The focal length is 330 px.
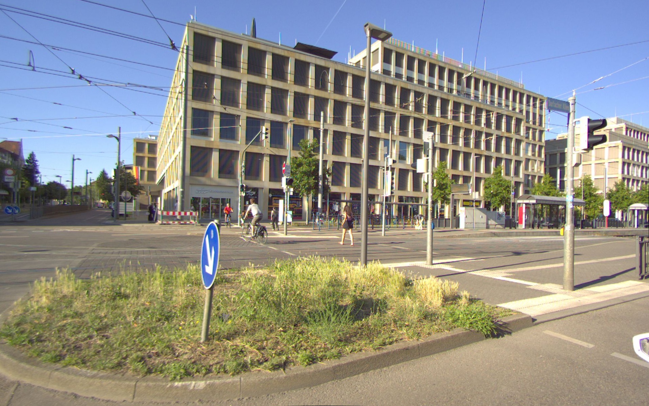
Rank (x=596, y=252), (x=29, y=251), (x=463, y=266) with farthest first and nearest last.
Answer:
(x=596, y=252)
(x=29, y=251)
(x=463, y=266)

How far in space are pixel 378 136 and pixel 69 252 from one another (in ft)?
131

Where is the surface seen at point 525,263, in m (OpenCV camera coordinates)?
(5.55, 1.57, 9.32)

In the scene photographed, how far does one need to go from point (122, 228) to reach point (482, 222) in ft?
88.0

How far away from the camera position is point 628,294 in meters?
5.86

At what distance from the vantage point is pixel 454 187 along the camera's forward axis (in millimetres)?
26611

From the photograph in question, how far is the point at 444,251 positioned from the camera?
1244 centimetres

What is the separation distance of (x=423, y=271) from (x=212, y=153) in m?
31.1

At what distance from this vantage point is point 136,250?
35.2ft

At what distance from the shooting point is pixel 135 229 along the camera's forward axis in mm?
19732

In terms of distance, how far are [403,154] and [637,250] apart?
41403 millimetres

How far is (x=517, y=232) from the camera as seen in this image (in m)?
23.5

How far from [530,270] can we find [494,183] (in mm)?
43287

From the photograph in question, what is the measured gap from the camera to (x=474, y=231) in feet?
69.9

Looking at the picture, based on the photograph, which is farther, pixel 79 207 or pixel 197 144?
pixel 79 207

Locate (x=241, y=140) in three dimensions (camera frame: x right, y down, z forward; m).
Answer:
(-9.27, -6.74, 36.22)

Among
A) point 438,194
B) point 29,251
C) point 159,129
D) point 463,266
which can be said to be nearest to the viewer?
point 463,266

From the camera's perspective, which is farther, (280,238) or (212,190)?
(212,190)

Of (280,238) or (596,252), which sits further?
(280,238)

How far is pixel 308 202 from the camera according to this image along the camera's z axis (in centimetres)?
4015

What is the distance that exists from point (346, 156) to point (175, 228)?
25825 millimetres

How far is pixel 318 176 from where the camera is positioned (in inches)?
1247

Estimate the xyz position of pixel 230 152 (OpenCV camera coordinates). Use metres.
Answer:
(-10.41, -5.49, 35.78)
